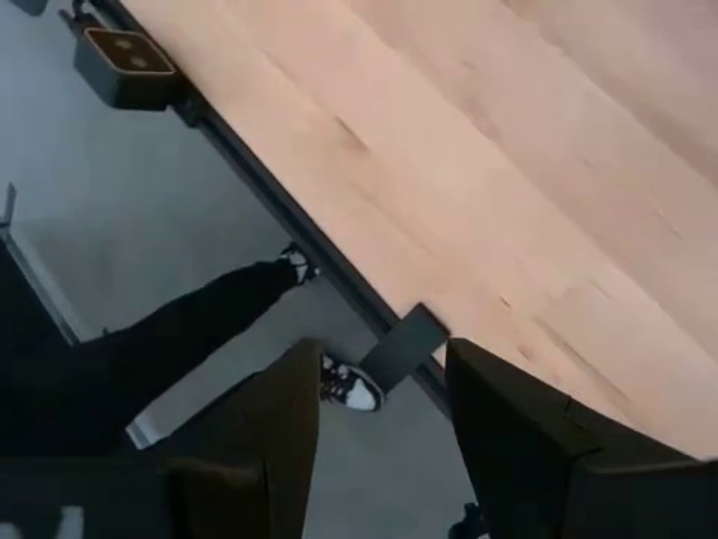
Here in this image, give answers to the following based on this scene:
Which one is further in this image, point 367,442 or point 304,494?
point 367,442

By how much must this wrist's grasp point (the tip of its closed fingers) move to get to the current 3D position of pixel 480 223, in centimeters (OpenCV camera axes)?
(5.4, -4.2, 13.6)

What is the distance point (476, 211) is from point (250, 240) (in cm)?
119.4

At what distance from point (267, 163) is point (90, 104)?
163.3cm

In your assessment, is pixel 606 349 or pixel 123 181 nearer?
pixel 606 349

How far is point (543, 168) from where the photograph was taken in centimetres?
22.6

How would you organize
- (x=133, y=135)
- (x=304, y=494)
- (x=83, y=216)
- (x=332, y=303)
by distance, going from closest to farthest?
(x=304, y=494), (x=332, y=303), (x=133, y=135), (x=83, y=216)

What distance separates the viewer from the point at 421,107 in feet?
0.81

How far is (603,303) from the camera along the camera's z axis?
225 millimetres

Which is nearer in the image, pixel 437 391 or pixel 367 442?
pixel 437 391

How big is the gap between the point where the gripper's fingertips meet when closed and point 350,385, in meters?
1.18

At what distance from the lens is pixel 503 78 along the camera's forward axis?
0.23m

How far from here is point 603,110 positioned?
0.21 metres

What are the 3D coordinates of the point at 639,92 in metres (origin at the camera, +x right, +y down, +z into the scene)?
(0.114, -0.072, 0.201)

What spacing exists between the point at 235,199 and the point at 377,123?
117.2 cm

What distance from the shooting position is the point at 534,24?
21.4 cm

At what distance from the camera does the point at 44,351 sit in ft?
6.12

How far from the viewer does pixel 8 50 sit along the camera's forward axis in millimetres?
1795

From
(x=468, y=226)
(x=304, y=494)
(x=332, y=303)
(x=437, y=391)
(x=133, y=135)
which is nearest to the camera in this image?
(x=304, y=494)

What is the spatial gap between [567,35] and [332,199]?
0.14m

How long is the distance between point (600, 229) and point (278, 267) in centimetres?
109.3

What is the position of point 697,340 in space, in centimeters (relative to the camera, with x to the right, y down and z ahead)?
(14.4, 3.0, 20.9)

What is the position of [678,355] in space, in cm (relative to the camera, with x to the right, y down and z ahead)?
(13.9, 3.8, 21.4)

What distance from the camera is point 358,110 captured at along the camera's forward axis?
0.870 feet

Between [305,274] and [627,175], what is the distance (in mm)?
1104

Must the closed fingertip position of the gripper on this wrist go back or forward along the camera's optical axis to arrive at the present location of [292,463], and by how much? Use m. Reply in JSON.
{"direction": "back", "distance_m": 0.039}

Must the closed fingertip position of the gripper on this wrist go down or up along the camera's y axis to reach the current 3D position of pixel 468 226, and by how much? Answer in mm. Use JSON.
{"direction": "up", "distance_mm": 41}
